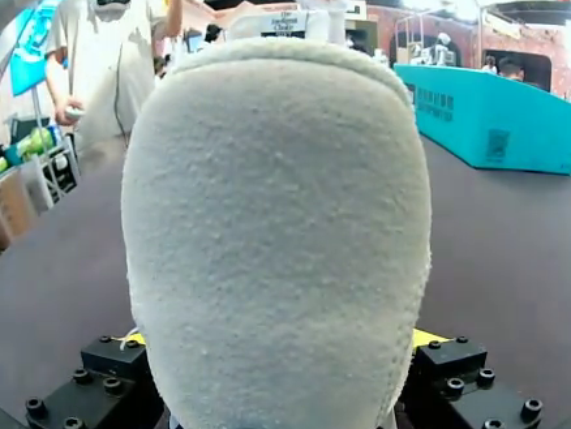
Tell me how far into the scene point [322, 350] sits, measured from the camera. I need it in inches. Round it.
It's 2 in away.
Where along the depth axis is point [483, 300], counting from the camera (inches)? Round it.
The depth is 5 in.
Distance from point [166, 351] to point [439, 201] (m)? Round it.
Straight line: 0.27 m.
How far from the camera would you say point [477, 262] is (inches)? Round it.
About 6 in.
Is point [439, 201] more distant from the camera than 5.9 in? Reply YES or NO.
YES
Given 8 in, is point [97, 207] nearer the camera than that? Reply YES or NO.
NO
